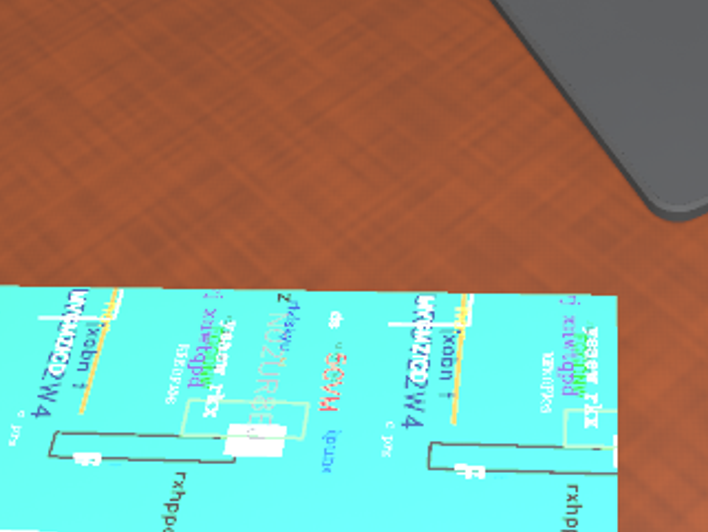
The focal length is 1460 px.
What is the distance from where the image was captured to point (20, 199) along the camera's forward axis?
518 millimetres

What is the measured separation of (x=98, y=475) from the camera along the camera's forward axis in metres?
0.432

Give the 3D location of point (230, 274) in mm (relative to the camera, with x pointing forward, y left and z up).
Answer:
(485, 41, -3)

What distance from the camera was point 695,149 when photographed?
0.481m

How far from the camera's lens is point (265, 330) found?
0.456 metres

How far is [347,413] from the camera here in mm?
434

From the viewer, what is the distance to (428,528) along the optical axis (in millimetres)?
408

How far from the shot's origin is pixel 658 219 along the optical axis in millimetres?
476

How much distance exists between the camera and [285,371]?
0.446 meters

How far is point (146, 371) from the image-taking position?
17.81 inches
